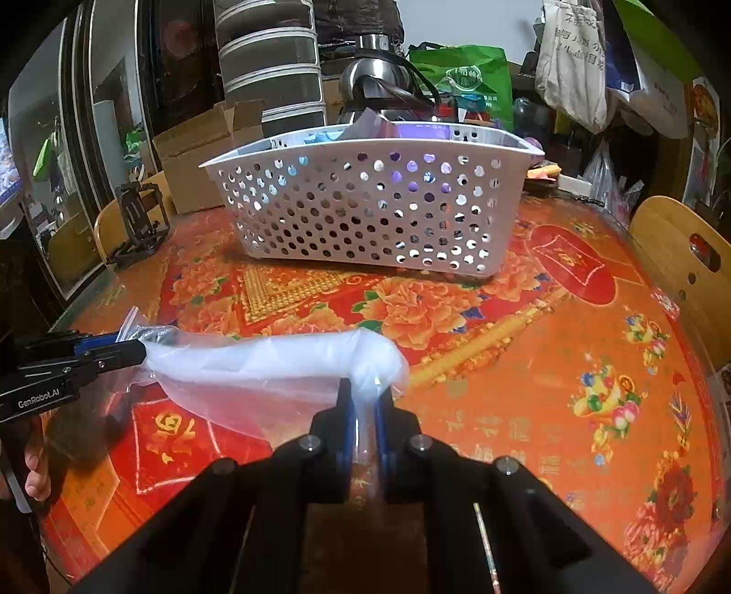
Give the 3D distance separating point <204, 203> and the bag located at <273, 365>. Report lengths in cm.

About 51.0 cm.

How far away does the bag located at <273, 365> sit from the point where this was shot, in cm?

About 14.5 cm.

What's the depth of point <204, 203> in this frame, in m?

About 0.484 m.

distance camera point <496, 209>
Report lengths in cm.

About 17.7 cm.

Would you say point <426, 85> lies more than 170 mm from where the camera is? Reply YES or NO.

YES.

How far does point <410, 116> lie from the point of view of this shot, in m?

About 0.345 m.

